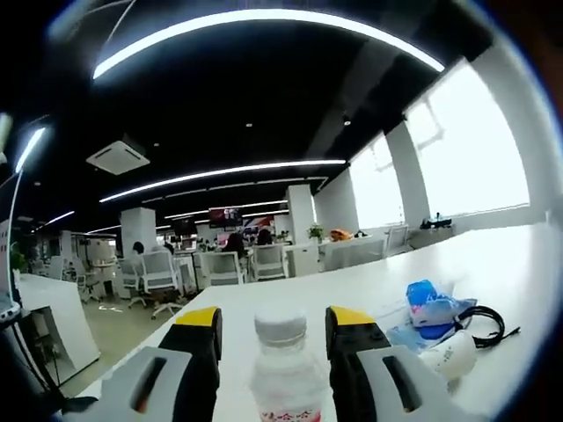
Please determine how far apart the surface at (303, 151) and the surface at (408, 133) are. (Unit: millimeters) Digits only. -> 2703
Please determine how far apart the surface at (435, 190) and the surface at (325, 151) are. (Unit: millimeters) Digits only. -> 3084
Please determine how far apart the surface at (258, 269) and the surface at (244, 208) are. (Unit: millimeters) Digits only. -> 3152
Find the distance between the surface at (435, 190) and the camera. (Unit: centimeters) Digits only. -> 211.8
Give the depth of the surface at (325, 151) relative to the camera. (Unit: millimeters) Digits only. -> 4600
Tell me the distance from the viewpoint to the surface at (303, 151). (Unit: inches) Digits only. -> 178.8
